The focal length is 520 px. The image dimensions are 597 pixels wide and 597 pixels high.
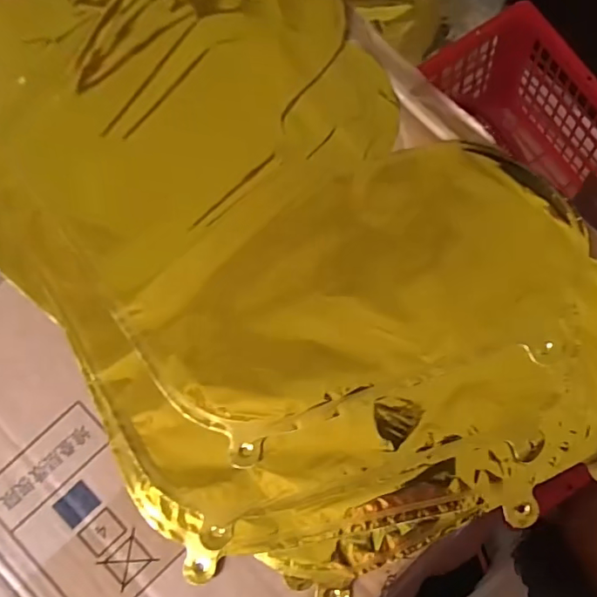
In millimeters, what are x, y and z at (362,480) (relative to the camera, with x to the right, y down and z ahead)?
(32, 88, 238)

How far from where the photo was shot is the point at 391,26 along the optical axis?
0.716 metres

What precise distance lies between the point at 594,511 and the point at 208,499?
18.75 inches

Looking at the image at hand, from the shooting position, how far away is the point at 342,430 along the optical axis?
0.245 meters

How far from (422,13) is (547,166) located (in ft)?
0.853

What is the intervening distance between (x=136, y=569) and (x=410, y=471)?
0.139m

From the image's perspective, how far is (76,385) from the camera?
10.87 inches

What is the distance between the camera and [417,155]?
275mm

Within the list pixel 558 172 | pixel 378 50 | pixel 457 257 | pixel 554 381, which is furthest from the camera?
pixel 558 172

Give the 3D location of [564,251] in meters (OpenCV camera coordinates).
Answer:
(0.134, -0.023, 0.243)

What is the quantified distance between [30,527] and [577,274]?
0.961 ft

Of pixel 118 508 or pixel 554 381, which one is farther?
pixel 118 508

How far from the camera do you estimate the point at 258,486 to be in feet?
0.807

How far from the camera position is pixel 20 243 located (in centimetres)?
30.4

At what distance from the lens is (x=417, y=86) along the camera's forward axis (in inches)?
11.24

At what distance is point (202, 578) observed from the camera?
241 millimetres

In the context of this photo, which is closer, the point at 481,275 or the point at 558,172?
the point at 481,275

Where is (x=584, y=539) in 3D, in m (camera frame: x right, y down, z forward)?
(0.321, 0.271, 0.504)

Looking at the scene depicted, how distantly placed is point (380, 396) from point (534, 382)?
2.99 inches

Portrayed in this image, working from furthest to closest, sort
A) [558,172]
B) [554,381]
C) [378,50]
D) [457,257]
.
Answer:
[558,172] > [378,50] > [457,257] > [554,381]

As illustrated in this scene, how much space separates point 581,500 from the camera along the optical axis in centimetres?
51.4

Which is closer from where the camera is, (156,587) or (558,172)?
(156,587)

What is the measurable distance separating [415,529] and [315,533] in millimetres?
47
